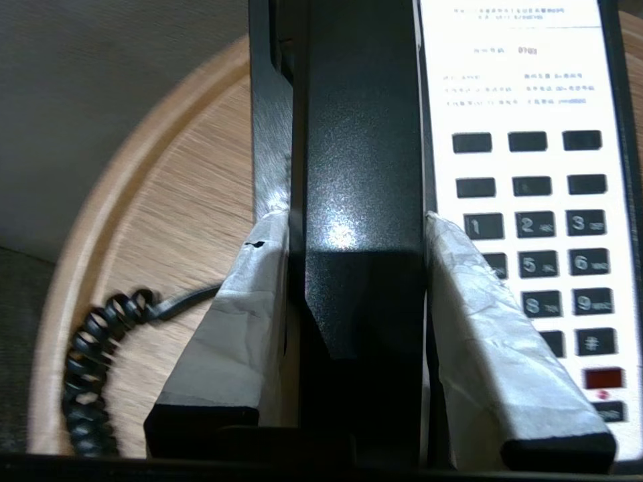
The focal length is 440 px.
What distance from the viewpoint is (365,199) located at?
0.097m

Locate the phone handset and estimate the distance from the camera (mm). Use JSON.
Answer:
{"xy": [364, 168], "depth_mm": 99}

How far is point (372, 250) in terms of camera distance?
0.308ft

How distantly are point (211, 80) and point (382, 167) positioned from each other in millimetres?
166

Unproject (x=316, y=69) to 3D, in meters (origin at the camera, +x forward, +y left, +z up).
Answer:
(0.105, 0.001, 0.041)

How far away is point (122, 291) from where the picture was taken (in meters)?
0.203

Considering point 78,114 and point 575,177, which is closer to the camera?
point 575,177

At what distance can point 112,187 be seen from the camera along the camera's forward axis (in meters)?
0.215

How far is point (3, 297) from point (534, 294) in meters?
0.533

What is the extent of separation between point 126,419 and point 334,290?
0.152 metres

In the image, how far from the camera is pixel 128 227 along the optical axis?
0.698ft

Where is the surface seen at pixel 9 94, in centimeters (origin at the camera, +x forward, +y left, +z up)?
(30.4, 22.1, 10.4)

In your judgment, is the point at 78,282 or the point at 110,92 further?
the point at 110,92

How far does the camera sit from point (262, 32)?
13.5 centimetres

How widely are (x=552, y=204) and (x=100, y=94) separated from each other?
33.5cm

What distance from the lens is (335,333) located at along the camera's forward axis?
0.296 feet

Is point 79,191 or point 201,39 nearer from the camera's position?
point 201,39

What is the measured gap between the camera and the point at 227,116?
0.226 m
